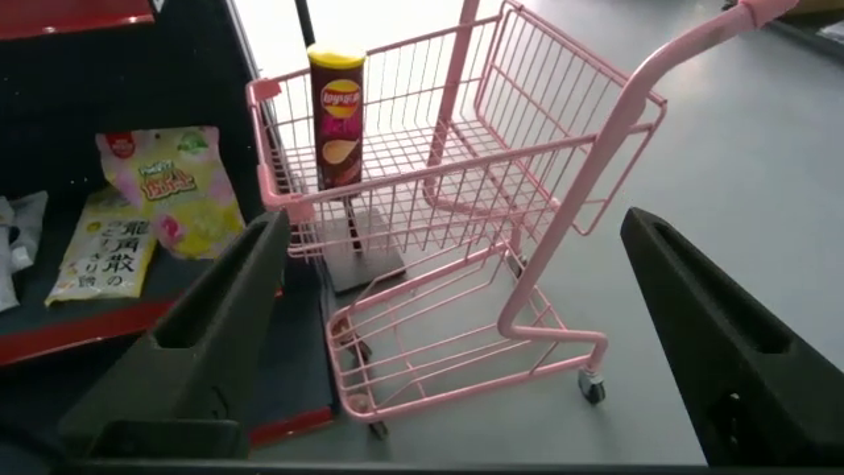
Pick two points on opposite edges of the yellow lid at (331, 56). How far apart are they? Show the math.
Physical size ≈ 6.5 cm
Opposite edges: (308, 53), (364, 61)
Apparent size = √((364 - 308)² + (61 - 53)²) = 57 px
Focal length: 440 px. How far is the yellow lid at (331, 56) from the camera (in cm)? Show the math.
Depth = focal length · physical size / apparent size = 440 · 6.5 / 57 = 50.2 cm
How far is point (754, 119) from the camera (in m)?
1.87
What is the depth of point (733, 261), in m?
1.36
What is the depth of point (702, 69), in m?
2.15
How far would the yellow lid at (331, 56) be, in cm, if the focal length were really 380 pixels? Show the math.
Depth = focal length · physical size / apparent size = 380 · 6.5 / 57 = 43.3 cm
